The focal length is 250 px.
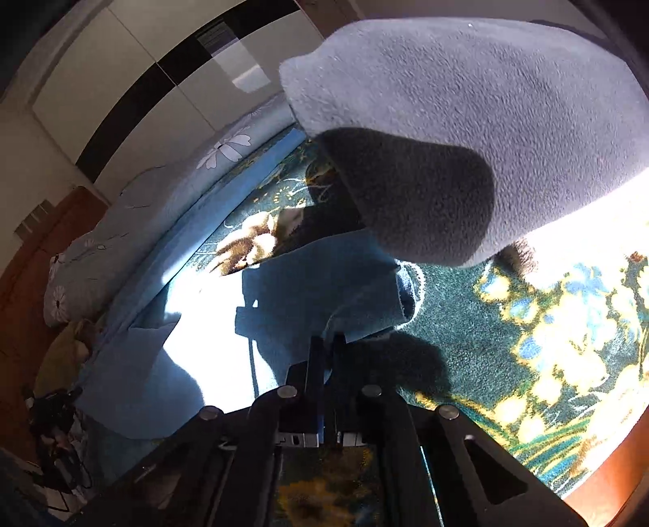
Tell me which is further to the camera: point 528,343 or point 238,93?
point 238,93

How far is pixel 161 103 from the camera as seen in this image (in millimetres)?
1154

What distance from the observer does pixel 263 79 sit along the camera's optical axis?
1.298m

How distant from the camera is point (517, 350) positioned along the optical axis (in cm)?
9.0

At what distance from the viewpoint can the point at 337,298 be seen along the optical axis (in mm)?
146

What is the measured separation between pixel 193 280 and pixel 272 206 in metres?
0.145

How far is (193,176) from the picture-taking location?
0.540m

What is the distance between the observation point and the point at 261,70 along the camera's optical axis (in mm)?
1246

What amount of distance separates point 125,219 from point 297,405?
1.276 m

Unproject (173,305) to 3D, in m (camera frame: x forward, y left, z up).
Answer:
(0.300, 0.208, -0.037)

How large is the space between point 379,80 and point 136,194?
1.510 m

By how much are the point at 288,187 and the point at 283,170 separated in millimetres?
69

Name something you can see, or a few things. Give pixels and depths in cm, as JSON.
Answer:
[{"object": "rolled cuff", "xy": [408, 292], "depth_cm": 13.8}, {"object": "grey fleece garment", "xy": [467, 122], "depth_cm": 4.5}]

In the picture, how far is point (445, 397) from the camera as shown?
9.9 cm

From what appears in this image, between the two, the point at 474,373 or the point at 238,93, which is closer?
the point at 474,373

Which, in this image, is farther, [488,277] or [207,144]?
[207,144]

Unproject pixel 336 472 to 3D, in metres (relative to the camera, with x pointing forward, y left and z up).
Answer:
(0.102, -0.007, -0.102)

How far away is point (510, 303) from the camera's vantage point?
10.2 cm
